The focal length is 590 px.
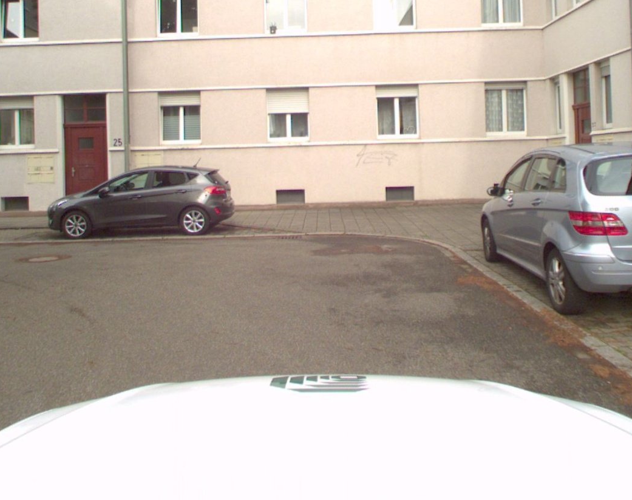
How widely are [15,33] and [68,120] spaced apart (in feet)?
11.0

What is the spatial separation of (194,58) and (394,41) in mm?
5596

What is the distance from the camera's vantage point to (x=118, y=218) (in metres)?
12.4

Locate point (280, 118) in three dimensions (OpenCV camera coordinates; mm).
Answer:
(-1009, -3705, 16398)

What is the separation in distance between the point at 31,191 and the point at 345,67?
9404mm

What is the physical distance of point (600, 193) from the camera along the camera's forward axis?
5.25 meters

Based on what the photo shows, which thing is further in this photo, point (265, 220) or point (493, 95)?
point (493, 95)

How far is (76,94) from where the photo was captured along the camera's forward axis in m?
16.0

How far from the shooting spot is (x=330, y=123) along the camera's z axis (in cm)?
1603

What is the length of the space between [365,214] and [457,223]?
2956mm

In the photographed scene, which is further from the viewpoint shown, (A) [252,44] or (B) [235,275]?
(A) [252,44]

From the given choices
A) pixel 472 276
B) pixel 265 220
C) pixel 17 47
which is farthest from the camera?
pixel 17 47

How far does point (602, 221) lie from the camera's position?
17.1 feet

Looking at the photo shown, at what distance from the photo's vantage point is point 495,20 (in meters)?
15.8

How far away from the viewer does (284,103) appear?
16.2 meters

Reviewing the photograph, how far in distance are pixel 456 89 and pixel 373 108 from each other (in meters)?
2.37

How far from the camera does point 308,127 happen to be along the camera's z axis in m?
16.2

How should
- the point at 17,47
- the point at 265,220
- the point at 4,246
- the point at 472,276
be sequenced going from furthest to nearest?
1. the point at 17,47
2. the point at 265,220
3. the point at 4,246
4. the point at 472,276

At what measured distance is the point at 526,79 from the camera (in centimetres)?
1582

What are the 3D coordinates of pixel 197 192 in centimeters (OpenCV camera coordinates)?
(-250, -120, 1231)

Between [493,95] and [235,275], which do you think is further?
[493,95]

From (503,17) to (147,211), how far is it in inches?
432

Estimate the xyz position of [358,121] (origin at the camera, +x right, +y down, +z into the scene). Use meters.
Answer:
(1.17, -3.53, 16.03)
